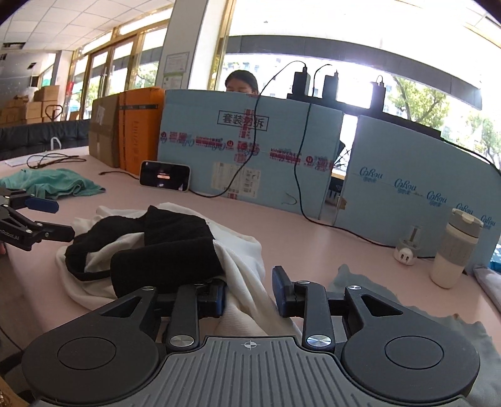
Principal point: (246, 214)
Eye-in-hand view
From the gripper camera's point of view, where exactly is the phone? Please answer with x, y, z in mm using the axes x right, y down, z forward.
-265, -115, 603
